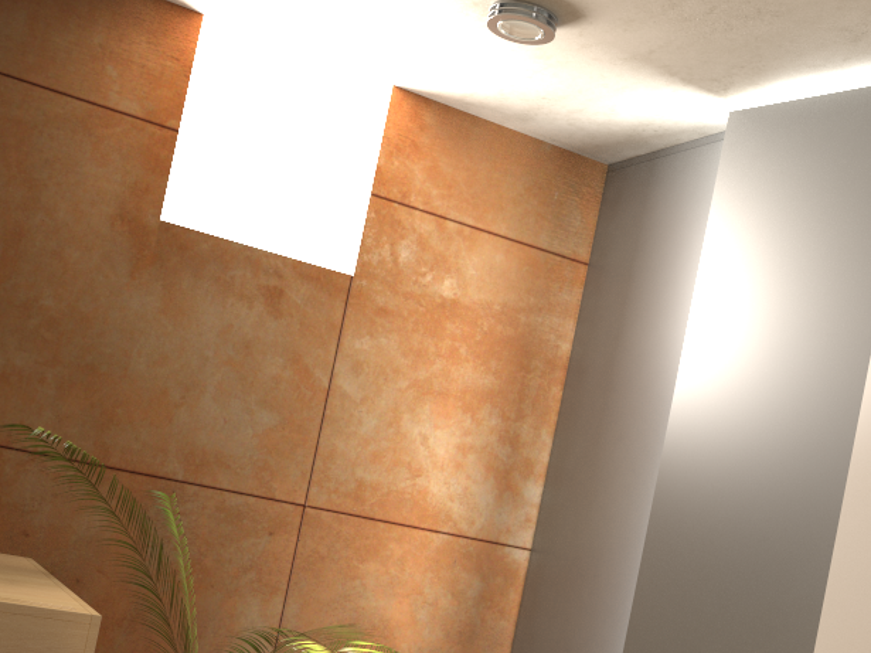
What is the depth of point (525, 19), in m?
3.110
